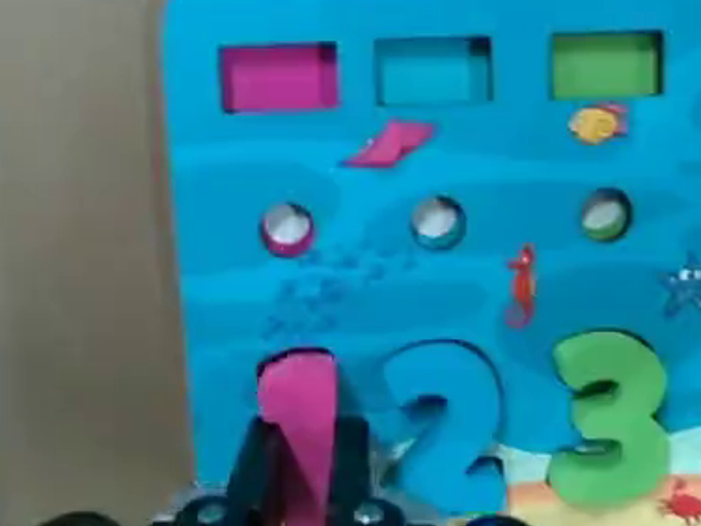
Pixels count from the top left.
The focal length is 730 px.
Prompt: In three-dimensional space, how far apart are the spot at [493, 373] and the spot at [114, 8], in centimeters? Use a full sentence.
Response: The actual distance between the spot at [493, 373] and the spot at [114, 8] is close to 12.3 centimeters.

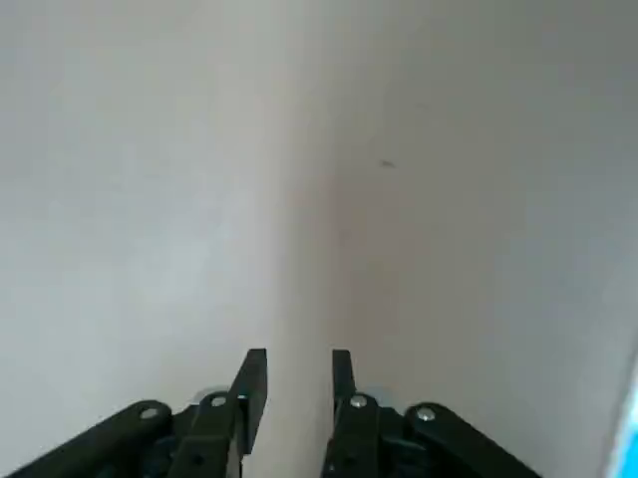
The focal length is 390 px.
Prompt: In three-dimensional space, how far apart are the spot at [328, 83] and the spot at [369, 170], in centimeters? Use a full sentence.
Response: The actual distance between the spot at [328, 83] and the spot at [369, 170] is close to 5.3 centimeters.

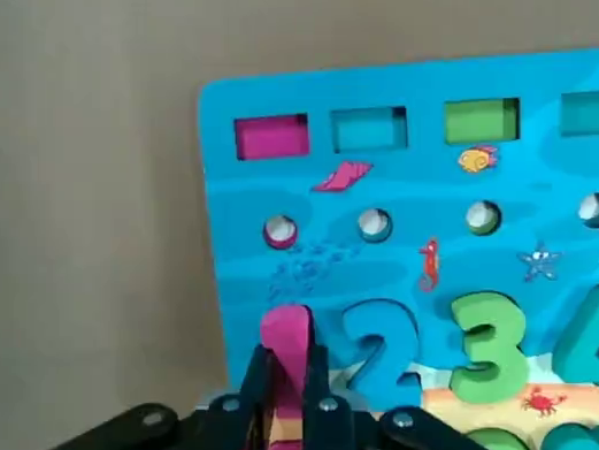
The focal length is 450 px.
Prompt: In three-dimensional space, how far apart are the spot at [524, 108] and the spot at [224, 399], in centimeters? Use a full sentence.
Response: The actual distance between the spot at [524, 108] and the spot at [224, 399] is close to 13.7 centimeters.

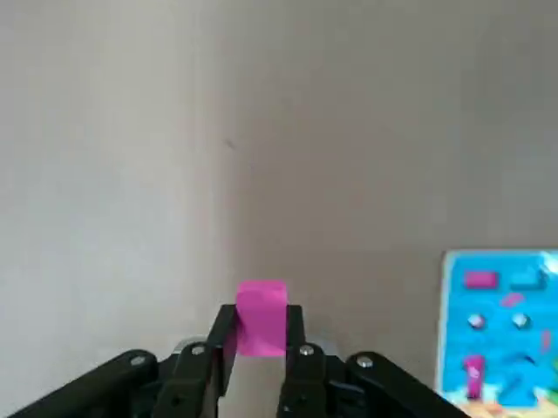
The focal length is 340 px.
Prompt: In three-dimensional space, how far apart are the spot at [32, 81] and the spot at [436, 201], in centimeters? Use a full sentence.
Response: The actual distance between the spot at [32, 81] and the spot at [436, 201] is close to 29.9 centimeters.

